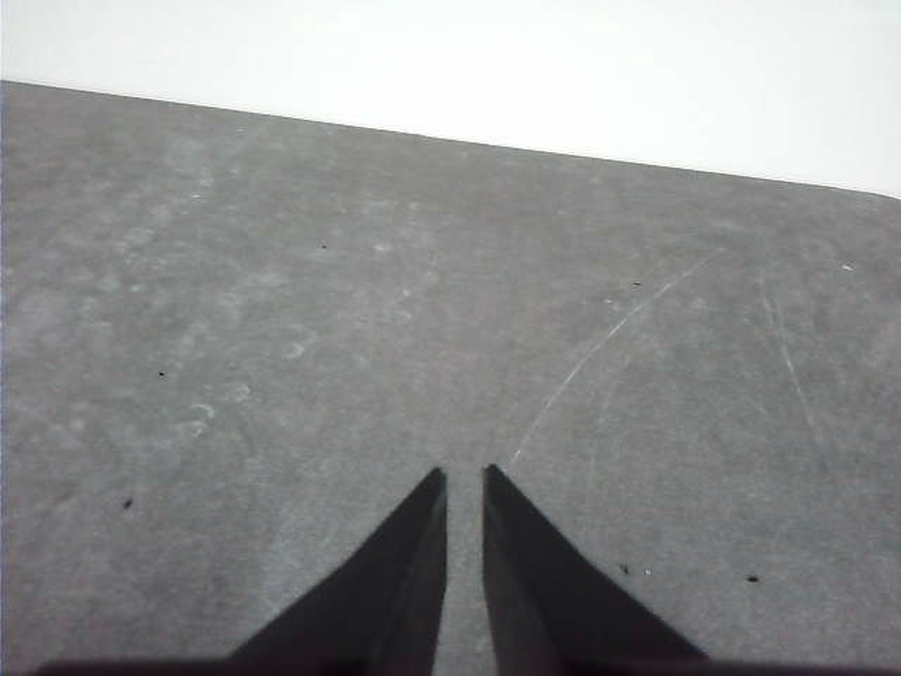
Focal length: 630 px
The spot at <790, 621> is 0 centimetres above the table.
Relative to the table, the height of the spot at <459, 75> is 7 centimetres.
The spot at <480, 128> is 2 centimetres above the table.
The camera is 21 centimetres above the table.
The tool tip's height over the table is 11 centimetres.
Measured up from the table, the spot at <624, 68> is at 9 centimetres.
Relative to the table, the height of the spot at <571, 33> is 12 centimetres.
